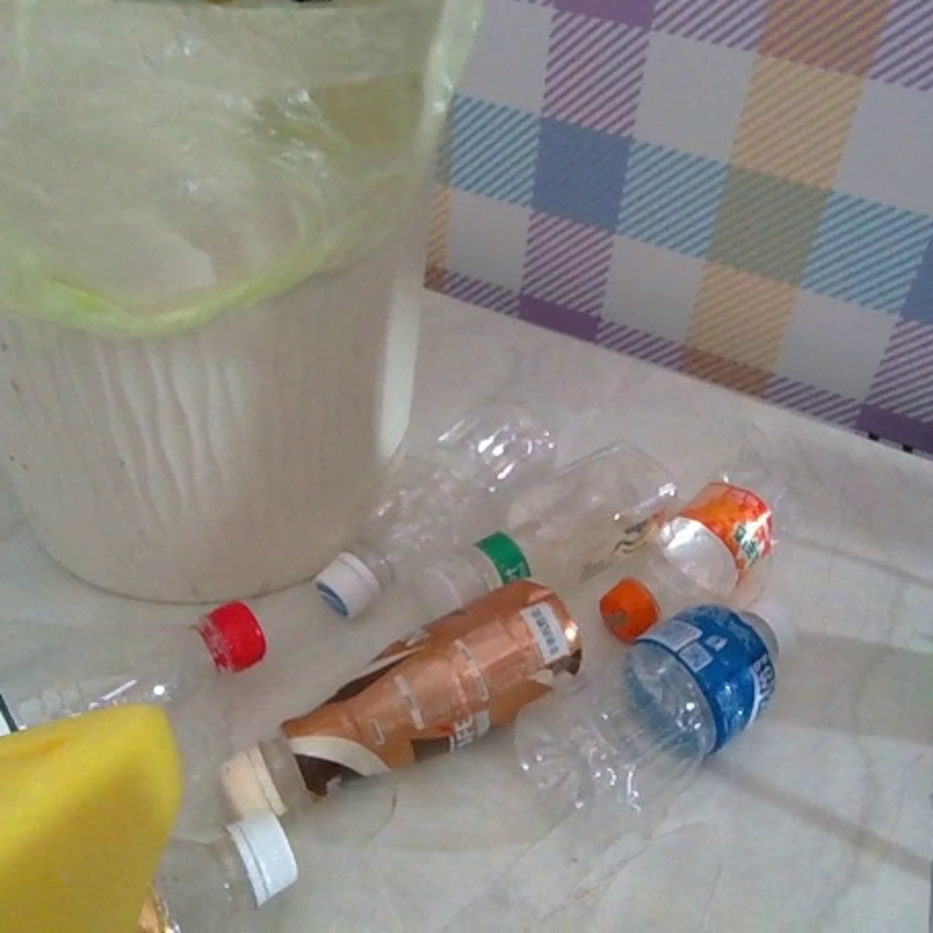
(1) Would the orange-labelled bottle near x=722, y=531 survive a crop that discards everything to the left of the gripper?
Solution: yes
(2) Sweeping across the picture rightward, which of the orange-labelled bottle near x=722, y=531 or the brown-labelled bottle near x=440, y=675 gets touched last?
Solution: the orange-labelled bottle
